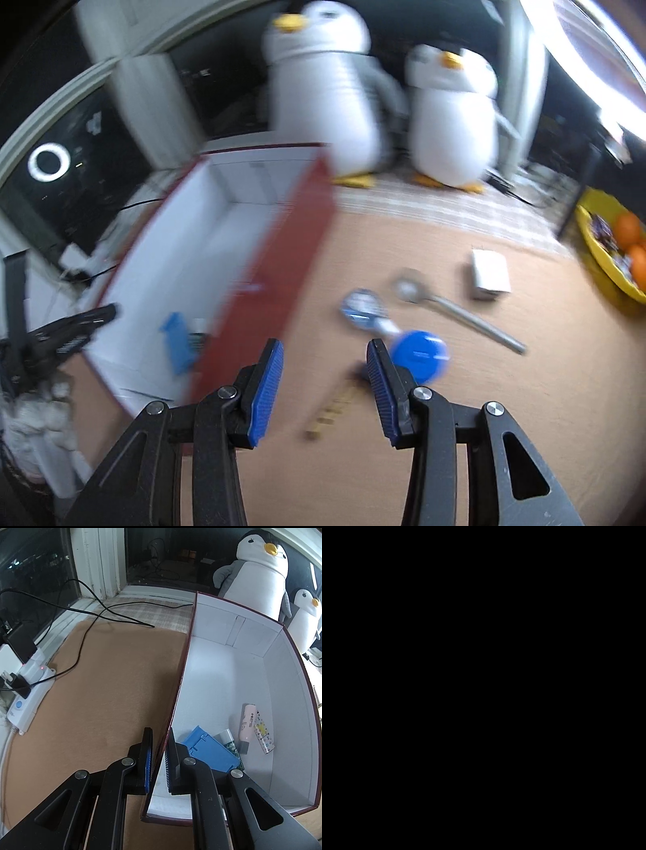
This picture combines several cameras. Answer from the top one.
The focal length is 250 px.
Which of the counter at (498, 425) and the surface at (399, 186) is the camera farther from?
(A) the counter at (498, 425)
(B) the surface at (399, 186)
B
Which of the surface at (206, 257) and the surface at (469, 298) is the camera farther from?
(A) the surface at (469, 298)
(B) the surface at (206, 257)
B
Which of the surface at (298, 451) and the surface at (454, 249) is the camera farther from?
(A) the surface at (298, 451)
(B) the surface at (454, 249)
B
